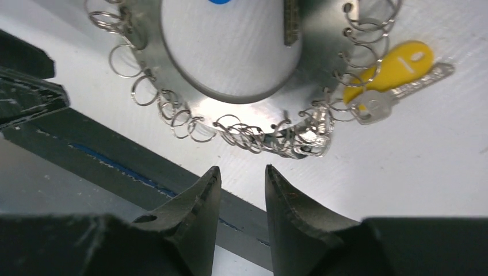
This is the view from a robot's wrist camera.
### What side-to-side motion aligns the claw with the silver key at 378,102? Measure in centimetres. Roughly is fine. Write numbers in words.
Right: eight centimetres

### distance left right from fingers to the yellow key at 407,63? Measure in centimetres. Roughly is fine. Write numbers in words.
Right: nine centimetres

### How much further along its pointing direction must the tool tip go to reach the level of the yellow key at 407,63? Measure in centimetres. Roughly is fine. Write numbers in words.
Three centimetres

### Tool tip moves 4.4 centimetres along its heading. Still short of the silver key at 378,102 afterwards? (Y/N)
N

